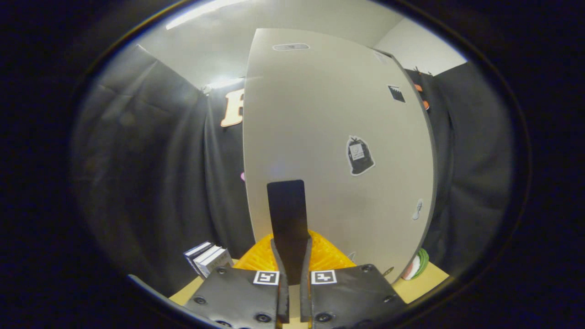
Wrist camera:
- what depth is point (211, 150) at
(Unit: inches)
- 31.3 inches
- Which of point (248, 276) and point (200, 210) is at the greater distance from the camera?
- point (200, 210)
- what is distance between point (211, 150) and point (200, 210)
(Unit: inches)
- 17.1 inches
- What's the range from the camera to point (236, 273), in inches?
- 2.4 inches
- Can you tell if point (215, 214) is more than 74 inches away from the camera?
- no
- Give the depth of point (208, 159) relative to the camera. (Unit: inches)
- 31.5 inches
